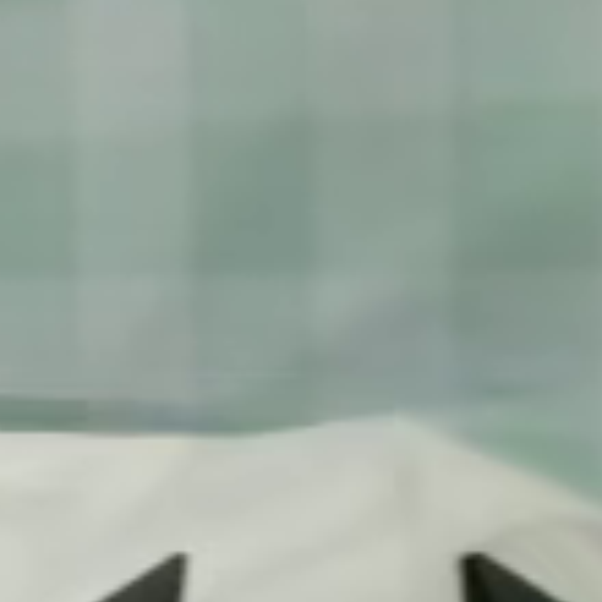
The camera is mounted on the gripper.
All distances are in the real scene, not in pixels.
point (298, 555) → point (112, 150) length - 13 cm
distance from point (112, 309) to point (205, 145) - 6 cm
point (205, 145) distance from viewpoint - 35 cm
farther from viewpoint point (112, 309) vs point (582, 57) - point (112, 309)
